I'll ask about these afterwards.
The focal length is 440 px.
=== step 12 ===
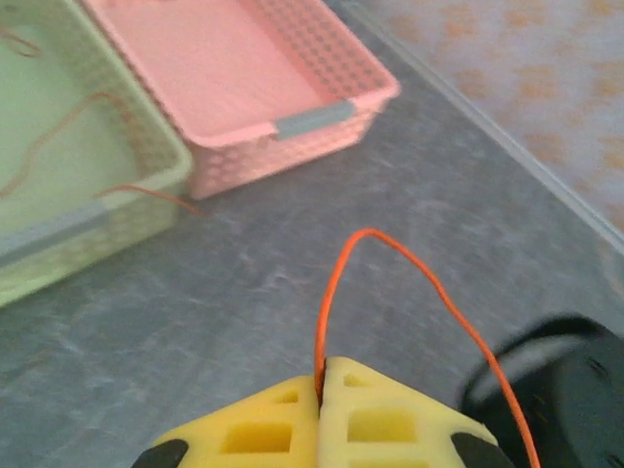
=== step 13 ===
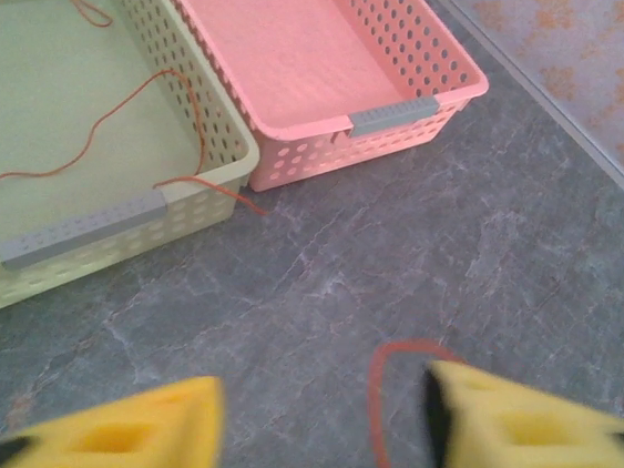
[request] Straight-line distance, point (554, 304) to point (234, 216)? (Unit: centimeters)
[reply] 27.7 cm
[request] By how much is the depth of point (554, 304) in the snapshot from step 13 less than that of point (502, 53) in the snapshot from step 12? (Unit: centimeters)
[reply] 21.5 cm
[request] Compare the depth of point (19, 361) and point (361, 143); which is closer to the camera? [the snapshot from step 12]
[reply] point (19, 361)
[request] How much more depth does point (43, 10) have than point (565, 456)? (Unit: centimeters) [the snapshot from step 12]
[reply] 25.2 cm
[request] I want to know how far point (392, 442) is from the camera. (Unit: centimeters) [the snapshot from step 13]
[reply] 28.5 cm
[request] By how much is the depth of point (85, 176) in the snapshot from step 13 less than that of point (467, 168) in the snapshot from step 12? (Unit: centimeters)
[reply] 17.9 cm
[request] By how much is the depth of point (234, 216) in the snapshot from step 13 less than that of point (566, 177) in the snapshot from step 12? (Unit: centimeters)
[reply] 26.4 cm
